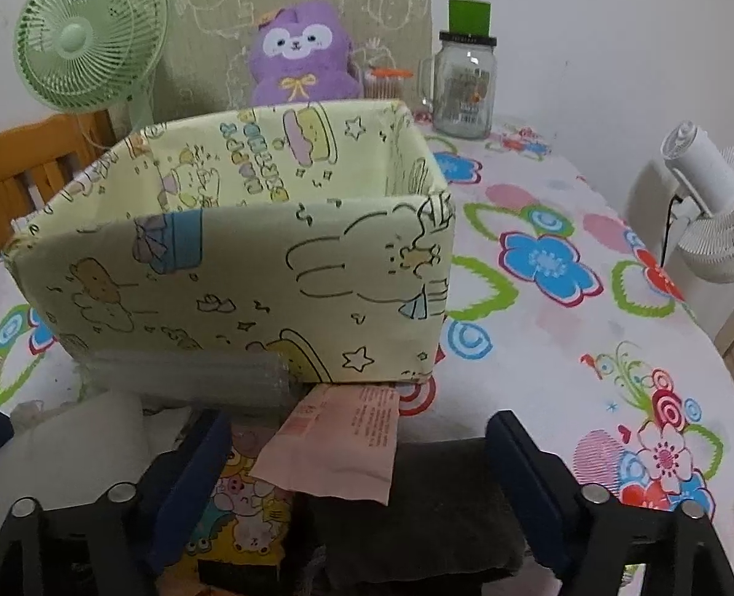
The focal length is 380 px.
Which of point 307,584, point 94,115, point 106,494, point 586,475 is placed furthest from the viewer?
point 94,115

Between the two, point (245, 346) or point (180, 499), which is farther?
point (245, 346)

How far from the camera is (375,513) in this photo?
0.101 meters

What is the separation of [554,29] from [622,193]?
1.165ft

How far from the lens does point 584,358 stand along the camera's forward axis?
187mm

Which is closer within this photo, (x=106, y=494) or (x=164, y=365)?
(x=106, y=494)

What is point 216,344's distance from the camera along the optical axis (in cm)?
14.9

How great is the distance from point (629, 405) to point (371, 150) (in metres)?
0.222

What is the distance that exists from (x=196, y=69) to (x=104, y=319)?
0.535 metres

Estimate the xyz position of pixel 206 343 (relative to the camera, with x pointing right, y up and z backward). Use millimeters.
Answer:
(-67, -19, -148)

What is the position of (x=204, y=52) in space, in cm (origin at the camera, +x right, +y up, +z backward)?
(-25.1, 39.0, -46.4)

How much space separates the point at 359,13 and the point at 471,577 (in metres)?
0.616

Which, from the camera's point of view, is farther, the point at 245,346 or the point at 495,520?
the point at 245,346

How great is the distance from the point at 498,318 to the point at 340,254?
12.7 cm

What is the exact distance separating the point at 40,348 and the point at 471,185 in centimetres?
38.9

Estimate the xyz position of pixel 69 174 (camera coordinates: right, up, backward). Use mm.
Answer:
(-596, 258, -561)

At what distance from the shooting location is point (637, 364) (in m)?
0.181

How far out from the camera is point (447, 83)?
401 millimetres

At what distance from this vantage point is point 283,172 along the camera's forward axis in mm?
246

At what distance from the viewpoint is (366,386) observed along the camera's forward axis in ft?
0.562

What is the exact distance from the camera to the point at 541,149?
0.432 metres

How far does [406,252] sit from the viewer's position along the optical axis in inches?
4.84

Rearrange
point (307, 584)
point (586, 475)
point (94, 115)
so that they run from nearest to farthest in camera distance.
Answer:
point (307, 584) → point (586, 475) → point (94, 115)
